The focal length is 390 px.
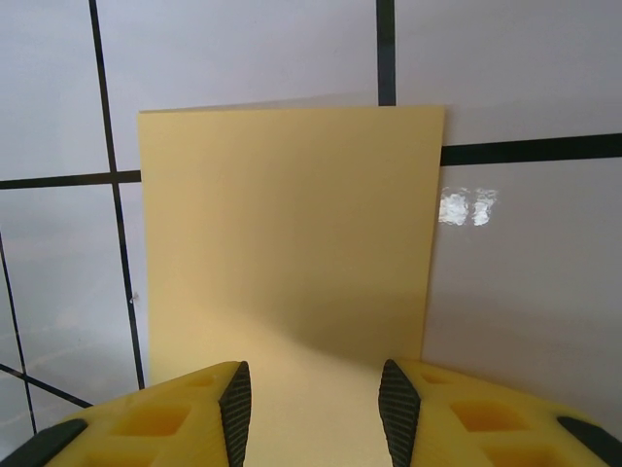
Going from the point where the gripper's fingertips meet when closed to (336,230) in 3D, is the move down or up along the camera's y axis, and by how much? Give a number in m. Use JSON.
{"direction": "up", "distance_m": 0.036}

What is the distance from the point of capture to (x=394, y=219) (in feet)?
0.282

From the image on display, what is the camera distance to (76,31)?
13.2 centimetres

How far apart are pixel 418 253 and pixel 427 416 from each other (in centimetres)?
3.4

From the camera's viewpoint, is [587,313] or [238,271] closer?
[587,313]

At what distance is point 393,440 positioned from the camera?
0.088 meters

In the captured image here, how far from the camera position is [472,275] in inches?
3.13

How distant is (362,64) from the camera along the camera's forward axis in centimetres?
8.4

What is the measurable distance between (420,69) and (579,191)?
0.125ft

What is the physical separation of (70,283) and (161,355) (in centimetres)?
5.8

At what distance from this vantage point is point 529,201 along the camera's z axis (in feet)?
0.237

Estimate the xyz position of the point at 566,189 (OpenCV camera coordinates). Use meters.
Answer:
(0.046, -0.009, 0.069)

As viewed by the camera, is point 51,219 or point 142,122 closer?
point 142,122

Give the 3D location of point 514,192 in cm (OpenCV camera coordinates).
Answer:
(3.9, -0.9, 7.3)

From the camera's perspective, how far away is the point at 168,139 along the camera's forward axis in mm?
118

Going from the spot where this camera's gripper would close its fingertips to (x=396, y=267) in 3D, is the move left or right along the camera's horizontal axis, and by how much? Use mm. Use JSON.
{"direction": "right", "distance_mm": 17}

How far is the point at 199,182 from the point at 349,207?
4.9 cm

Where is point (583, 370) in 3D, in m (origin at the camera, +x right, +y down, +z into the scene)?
(0.052, 0.025, 0.072)

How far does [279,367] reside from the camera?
0.362ft

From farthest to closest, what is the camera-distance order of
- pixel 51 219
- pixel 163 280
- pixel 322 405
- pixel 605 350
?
1. pixel 51 219
2. pixel 163 280
3. pixel 322 405
4. pixel 605 350

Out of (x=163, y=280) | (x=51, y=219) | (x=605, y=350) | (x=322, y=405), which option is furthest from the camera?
(x=51, y=219)

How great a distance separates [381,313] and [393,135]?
1.61 inches

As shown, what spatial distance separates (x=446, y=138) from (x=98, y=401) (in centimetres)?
17.5

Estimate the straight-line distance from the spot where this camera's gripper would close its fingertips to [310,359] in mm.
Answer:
12

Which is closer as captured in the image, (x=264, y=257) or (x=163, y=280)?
(x=264, y=257)

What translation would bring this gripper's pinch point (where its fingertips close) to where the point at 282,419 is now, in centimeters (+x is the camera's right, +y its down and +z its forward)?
(-1.0, 1.9, 2.0)

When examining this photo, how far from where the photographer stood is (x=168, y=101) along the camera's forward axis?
115 mm
